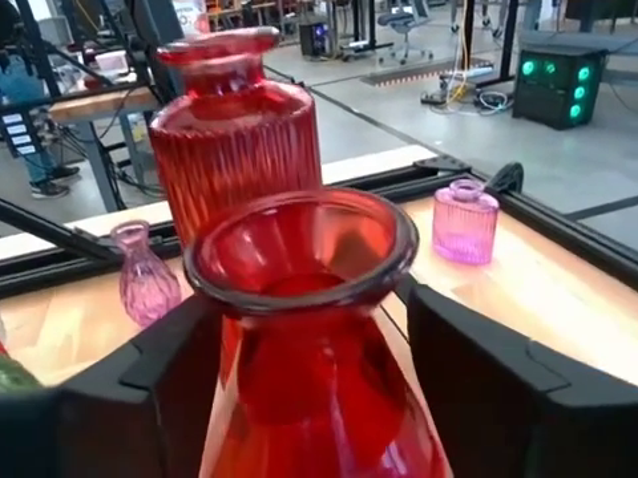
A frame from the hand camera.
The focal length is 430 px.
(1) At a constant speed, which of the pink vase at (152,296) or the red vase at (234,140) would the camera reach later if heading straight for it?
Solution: the pink vase
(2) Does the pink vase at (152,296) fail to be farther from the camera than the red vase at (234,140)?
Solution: no
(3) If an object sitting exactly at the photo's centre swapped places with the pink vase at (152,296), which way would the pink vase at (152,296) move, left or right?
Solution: right
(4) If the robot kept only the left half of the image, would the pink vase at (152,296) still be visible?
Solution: yes
